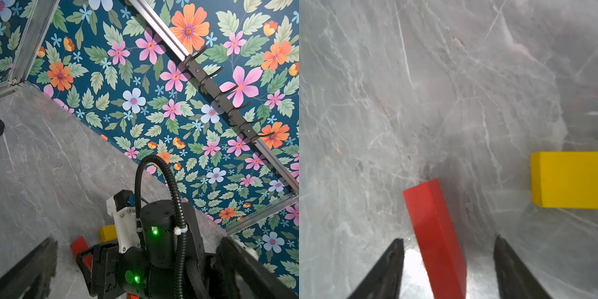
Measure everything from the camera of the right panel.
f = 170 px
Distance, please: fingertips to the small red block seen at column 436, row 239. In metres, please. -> around 0.010 metres
